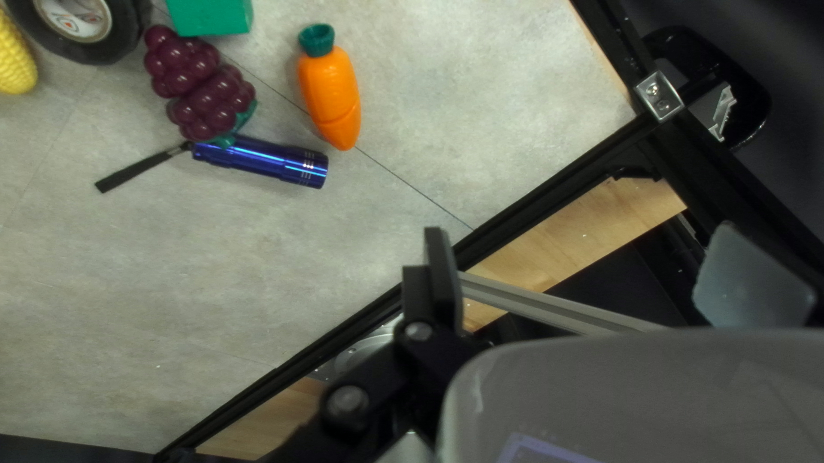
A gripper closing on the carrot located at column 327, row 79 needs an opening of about 3.2 centimeters.
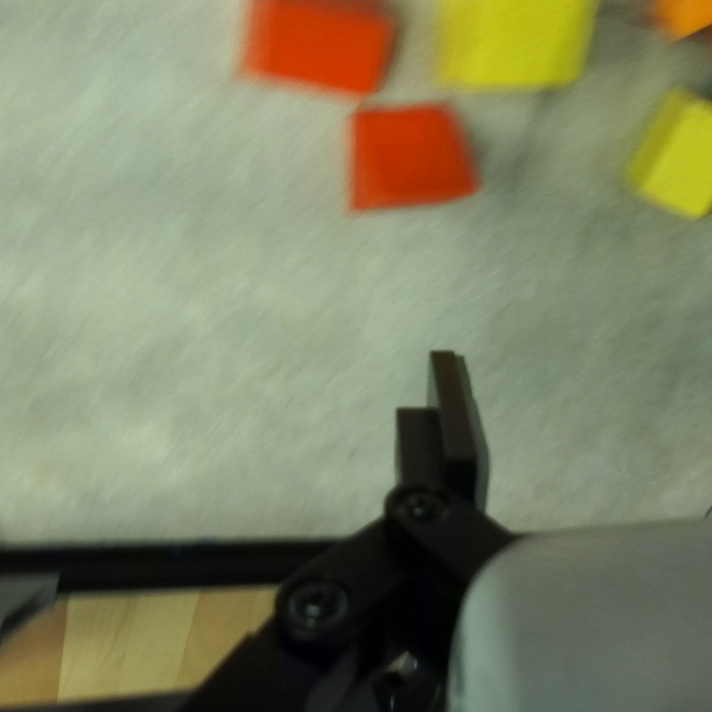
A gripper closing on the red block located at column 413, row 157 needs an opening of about 4.3 centimeters.
